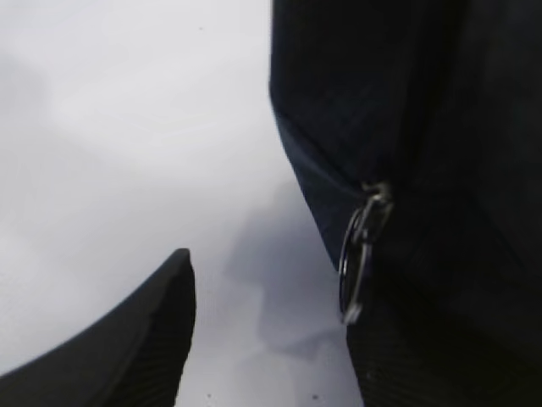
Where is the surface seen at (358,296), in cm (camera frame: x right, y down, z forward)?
(2.1, 2.7, 10.4)

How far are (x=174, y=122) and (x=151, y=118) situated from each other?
1.4 cm

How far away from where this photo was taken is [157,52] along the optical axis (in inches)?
9.62

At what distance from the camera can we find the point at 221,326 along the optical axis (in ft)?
0.504

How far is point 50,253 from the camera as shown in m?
0.186

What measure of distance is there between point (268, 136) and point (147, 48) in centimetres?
10.7

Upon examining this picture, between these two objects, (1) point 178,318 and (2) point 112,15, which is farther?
(2) point 112,15

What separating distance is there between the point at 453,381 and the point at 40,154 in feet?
0.730

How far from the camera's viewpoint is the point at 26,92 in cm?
25.0

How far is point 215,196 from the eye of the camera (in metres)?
0.184

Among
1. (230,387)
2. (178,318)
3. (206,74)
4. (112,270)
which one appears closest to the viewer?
(178,318)

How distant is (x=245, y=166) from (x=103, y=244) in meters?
0.071

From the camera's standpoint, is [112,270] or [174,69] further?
[174,69]

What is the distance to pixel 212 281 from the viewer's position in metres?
0.163

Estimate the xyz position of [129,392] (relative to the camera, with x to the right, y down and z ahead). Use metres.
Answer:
(-0.023, 0.033, 0.068)

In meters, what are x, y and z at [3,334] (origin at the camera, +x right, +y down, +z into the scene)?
(-0.110, 0.060, 0.171)

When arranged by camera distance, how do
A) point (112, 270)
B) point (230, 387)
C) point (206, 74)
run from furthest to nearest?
point (206, 74)
point (112, 270)
point (230, 387)

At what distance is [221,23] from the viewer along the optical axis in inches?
9.67

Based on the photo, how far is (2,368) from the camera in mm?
163

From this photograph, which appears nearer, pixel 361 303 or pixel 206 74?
pixel 361 303

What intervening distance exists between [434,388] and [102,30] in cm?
27.6

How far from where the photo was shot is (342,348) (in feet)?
0.462

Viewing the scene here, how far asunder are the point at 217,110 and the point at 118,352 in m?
0.156
